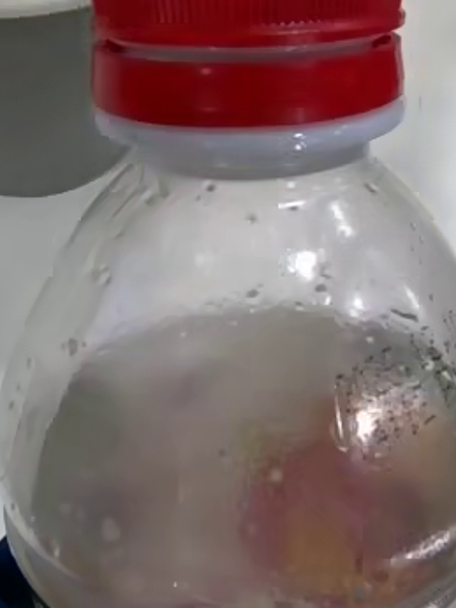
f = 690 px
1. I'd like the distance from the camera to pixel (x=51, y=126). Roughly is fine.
31 cm, roughly.
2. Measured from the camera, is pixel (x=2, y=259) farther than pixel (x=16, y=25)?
Yes
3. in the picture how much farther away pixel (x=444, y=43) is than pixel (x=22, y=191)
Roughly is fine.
About 10 cm further away.
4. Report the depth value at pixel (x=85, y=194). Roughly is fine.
Roughly 42 cm from the viewpoint.
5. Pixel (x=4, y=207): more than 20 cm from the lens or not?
Yes
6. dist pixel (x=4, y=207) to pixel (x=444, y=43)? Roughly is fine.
I'd say 34 cm.
